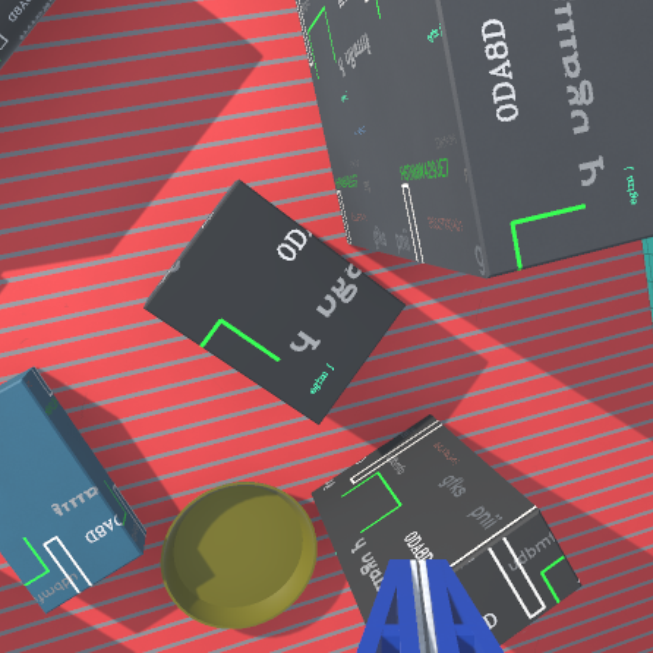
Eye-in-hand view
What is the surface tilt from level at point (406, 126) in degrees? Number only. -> 90
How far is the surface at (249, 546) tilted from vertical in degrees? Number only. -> 90
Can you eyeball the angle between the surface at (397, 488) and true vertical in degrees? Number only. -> 0
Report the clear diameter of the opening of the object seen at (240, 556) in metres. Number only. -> 0.066
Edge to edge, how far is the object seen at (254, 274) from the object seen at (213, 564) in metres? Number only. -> 0.037
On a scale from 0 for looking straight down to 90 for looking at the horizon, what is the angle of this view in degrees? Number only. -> 13
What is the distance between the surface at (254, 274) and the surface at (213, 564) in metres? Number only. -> 0.138
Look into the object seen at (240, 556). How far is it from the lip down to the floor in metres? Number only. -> 0.009
